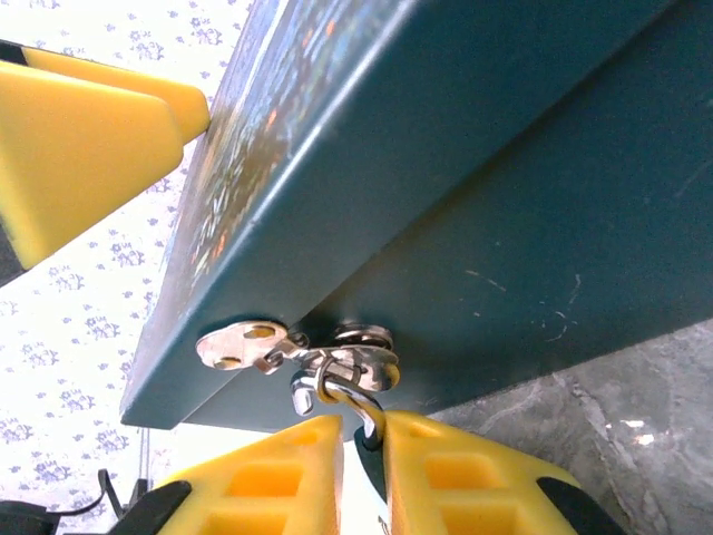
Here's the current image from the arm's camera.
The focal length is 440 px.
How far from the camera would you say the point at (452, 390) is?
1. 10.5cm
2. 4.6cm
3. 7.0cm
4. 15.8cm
1

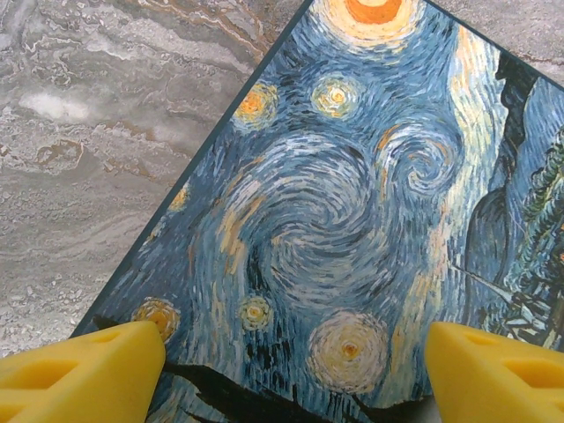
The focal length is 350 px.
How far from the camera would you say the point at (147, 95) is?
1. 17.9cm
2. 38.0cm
1

